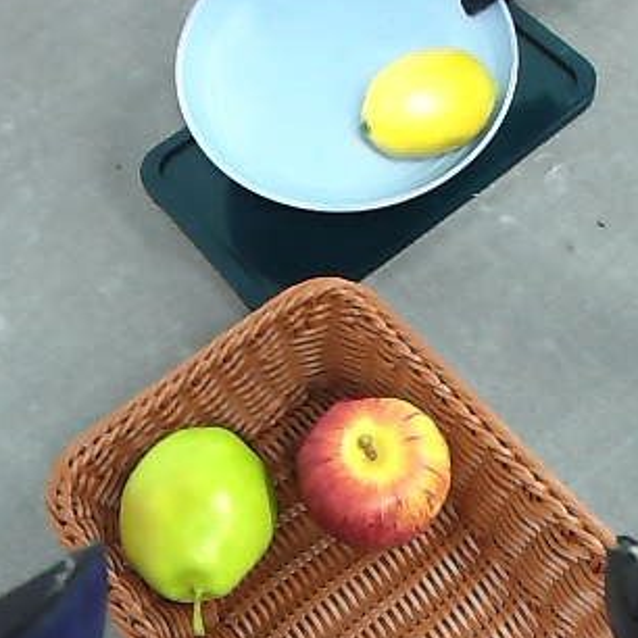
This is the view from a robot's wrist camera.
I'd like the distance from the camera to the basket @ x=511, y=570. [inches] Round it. Somewhere near 19 in.
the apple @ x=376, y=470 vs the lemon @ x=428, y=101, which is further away I think the lemon.
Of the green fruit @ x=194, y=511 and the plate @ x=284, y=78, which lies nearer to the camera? The green fruit is the nearer one.
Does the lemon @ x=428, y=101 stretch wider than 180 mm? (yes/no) No.
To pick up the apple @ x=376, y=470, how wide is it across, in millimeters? I'd say 72 mm.
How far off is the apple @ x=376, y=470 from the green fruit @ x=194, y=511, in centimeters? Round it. About 9 cm.
